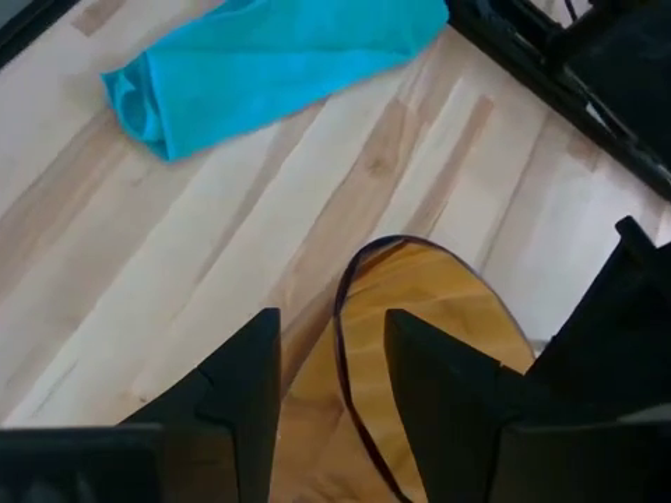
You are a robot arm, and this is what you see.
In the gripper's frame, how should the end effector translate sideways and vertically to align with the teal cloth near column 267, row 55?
37 millimetres left and 77 millimetres up
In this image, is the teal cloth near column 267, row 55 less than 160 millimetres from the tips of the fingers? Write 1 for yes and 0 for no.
0
